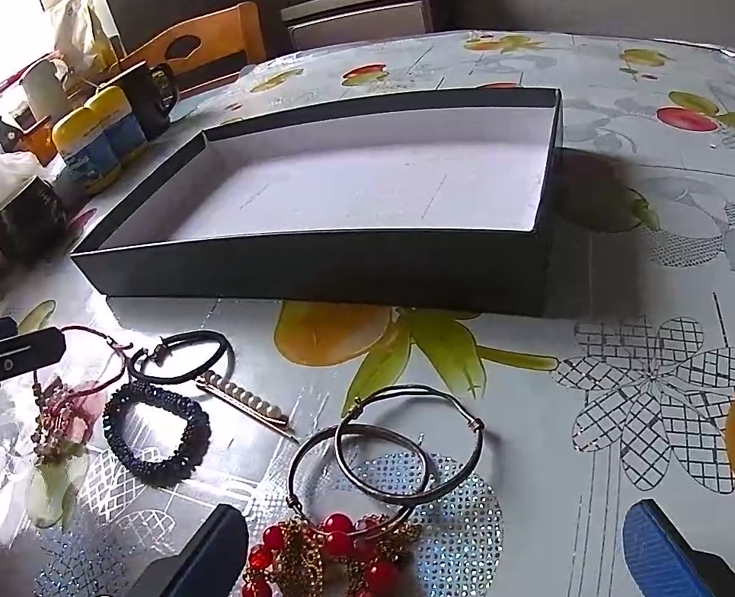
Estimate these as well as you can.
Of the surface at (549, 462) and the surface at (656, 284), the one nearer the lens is the surface at (549, 462).
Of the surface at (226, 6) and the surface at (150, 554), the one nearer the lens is the surface at (150, 554).
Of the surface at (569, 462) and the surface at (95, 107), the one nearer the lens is the surface at (569, 462).
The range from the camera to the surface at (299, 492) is 0.151 m.
